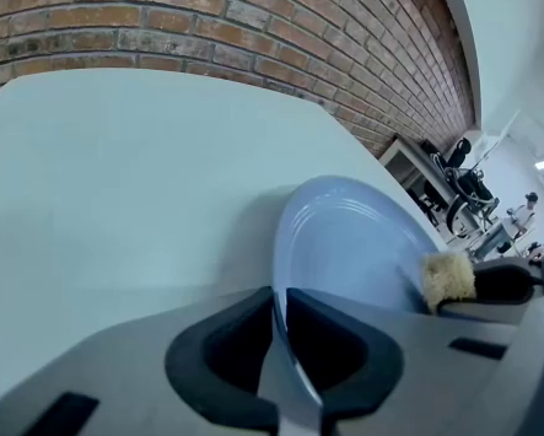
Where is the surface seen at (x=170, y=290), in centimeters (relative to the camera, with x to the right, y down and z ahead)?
(-6.8, 5.0, 11.4)

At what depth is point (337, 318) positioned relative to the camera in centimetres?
7.2

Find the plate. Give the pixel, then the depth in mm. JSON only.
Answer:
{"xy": [351, 240], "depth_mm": 184}

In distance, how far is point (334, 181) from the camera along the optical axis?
18.5 centimetres

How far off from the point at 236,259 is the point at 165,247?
0.06m

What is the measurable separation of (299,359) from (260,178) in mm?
176

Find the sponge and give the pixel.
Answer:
(448, 279)

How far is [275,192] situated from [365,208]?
0.364 ft

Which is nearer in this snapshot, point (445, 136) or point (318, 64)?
point (318, 64)

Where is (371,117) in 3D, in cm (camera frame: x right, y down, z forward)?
(52.1, -51.7, 81.3)

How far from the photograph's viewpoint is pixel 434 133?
127.0cm

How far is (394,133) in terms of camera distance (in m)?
1.02

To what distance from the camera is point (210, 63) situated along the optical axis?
15.36 inches

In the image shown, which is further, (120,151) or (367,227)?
(367,227)

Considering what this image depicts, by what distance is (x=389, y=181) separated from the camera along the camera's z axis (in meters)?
0.37

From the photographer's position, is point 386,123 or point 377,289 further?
point 386,123

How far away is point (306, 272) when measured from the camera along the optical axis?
0.15 meters

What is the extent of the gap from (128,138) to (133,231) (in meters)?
0.12

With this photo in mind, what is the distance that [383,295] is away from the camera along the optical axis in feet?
0.54
